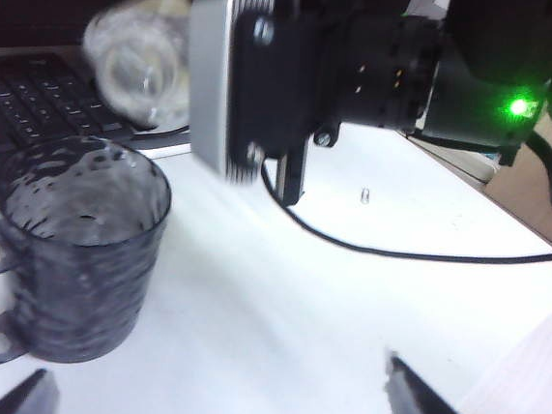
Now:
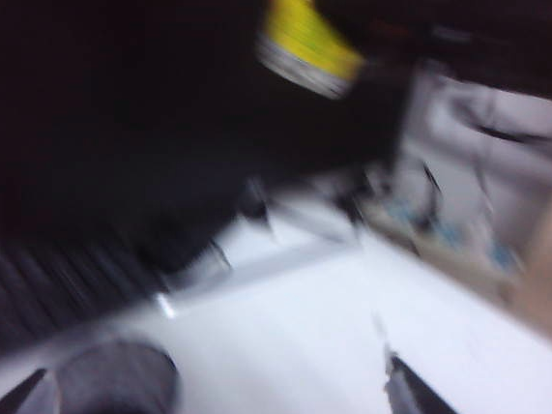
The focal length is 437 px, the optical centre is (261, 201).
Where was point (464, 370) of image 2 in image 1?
[447, 247]
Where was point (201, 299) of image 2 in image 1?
[171, 150]
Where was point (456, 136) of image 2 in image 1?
hidden
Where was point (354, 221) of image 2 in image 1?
hidden
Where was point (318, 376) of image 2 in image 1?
[299, 240]
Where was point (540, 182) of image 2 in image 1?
hidden
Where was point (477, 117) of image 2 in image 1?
out of view
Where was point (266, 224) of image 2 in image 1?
hidden
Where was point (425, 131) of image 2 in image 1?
[431, 0]
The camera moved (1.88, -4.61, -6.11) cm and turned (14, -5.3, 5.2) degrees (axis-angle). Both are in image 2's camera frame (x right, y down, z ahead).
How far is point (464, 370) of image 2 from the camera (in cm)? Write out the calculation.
Match in image 1: (447, 247)
Lens distortion: small
Without the rotation = (447, 247) rotated by (-14, 5.3, -5.2) degrees = (518, 344)
Shift in x = 518 - 464 = 54 px
Pixels from centre = 518 - 261 = 257 px
Depth = (focal length * move right - pixels from centre * move ahead) / shift = (437 * 1.88 - 257 * (-6.11)) / 54 = (821.56 - (-1570.27)) / 54 = 2391.83 / 54 = 44.3 cm
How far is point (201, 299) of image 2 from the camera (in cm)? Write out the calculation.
Match in image 1: (171, 150)
Lens distortion: small
Without the rotation = (171, 150) rotated by (-14, 5.3, -5.2) degrees = (213, 264)
Shift in y = 264 - 299 = -35 px
Pixels from centre = 264 - 201 = 63 px
Depth = (focal length * move down - pixels from centre * move ahead) / shift = (437 * (-4.61) - 63 * (-6.11)) / (-35) = (-2014.57 - (-384.93)) / (-35) = -1629.64 / (-35) = 46.6 cm
